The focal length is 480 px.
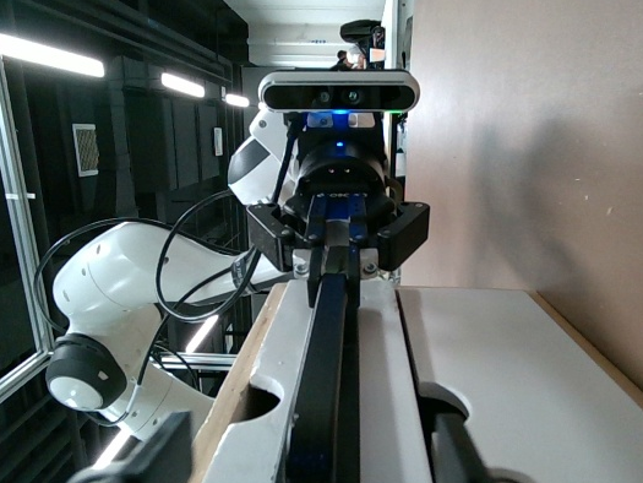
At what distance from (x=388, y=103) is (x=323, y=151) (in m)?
0.058

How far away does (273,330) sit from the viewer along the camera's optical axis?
255 mm

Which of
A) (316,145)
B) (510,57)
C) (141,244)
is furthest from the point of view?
(141,244)

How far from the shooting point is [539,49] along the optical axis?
1.241ft

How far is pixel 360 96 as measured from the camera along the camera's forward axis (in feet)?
1.083

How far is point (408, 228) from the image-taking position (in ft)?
1.045

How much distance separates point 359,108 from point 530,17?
19.3 cm

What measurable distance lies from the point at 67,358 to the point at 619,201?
610 mm

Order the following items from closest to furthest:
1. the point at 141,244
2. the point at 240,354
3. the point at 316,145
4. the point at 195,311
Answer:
the point at 240,354, the point at 316,145, the point at 141,244, the point at 195,311

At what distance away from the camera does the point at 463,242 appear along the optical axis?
0.635 meters

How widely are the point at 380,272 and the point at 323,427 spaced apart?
182 mm

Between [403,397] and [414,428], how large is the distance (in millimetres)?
21

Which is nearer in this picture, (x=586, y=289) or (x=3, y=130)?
(x=586, y=289)

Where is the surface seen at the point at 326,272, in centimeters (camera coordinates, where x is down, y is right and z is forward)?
(1.7, 0.3, 25.6)

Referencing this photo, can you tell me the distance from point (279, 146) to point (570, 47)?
0.804 feet

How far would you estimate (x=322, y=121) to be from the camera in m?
0.354

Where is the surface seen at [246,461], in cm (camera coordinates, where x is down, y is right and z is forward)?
(7.3, -2.5, 15.7)

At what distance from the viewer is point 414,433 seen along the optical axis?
6.80 inches

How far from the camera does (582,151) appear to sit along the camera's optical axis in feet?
0.984

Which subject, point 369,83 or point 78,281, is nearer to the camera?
point 369,83

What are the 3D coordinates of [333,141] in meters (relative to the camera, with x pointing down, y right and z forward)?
(-0.074, 0.010, 0.355)

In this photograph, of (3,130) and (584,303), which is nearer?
(584,303)

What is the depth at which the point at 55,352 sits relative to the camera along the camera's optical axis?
606 millimetres
